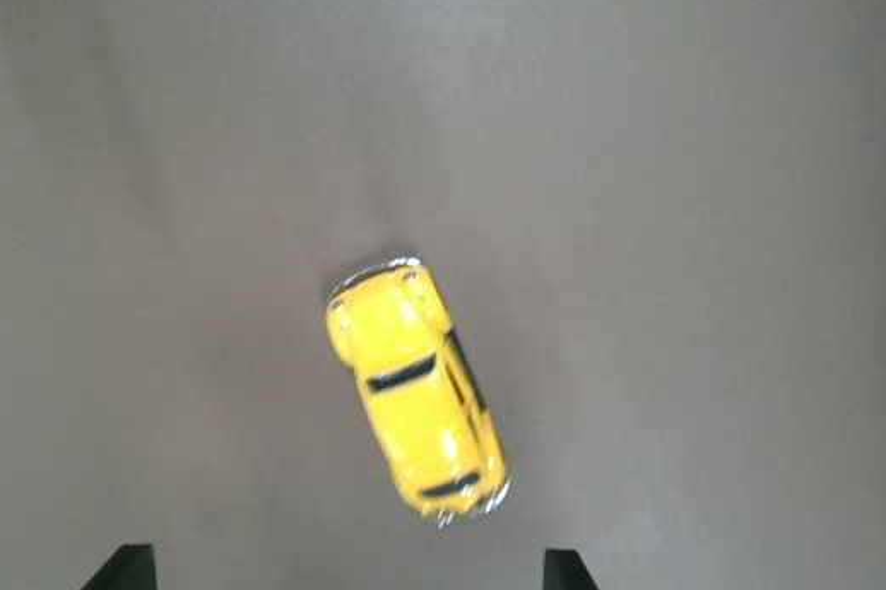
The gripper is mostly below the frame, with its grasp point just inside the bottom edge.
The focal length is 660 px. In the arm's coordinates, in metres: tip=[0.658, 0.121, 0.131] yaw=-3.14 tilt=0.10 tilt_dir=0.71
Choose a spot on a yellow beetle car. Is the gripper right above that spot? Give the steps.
Yellow beetle car: pixel (389, 324)
Where the gripper would land: (387, 433)
Offset right in the picture ≈ 0.001 m
Offset up in the picture ≈ 0.042 m
Picture right, in the arm's axes = (cos(yaw), sin(yaw)) = (cos(-3.14), sin(-3.14)) = (-1.000, -0.002)
Picture up, in the arm's axes = (-sin(yaw), cos(yaw)) = (0.002, -1.000)
Move = offset right * picture right + offset up * picture up = 0.001 * (-1.000, -0.002) + 0.042 * (0.002, -1.000) = (-0.001, -0.042) m
Target = tip + move = (0.658, 0.121) + (-0.001, -0.042) = (0.657, 0.079) m
Distance to move = sqrt((-0.001)^2 + (-0.042)^2) = 0.042 m
Lined up (within 0.02 m)? 0.042 >= 0.02, so no
